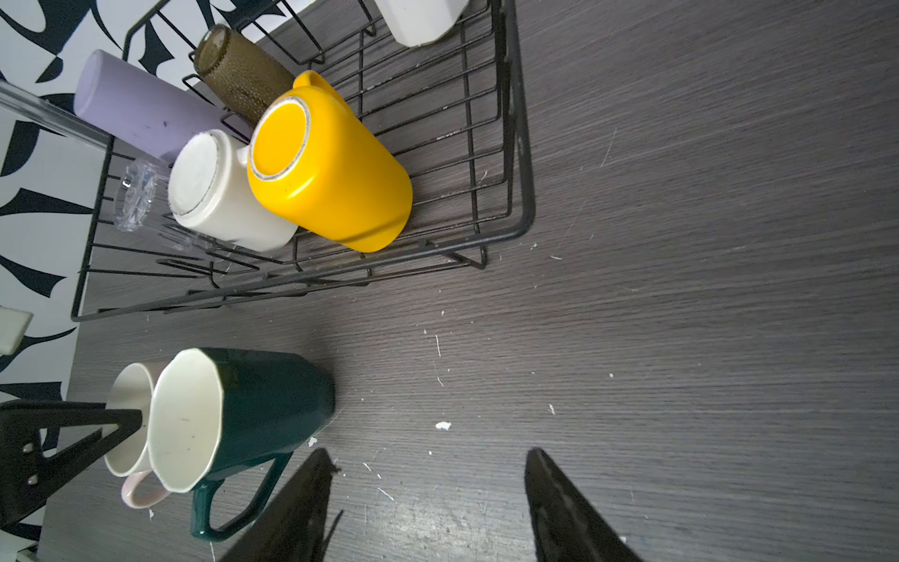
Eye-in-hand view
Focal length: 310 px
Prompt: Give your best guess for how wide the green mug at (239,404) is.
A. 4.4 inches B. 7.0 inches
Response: A

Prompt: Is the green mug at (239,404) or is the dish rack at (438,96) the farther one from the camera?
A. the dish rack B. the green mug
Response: A

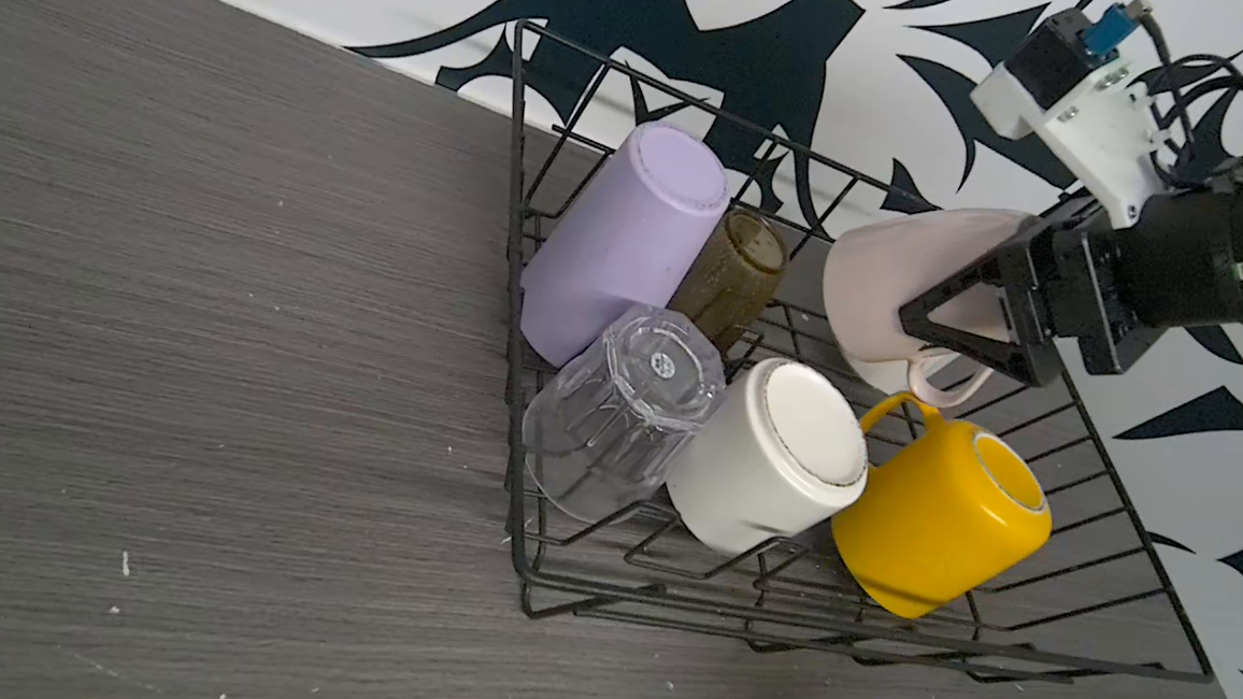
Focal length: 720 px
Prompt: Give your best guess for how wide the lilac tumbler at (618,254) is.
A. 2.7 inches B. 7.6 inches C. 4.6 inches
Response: A

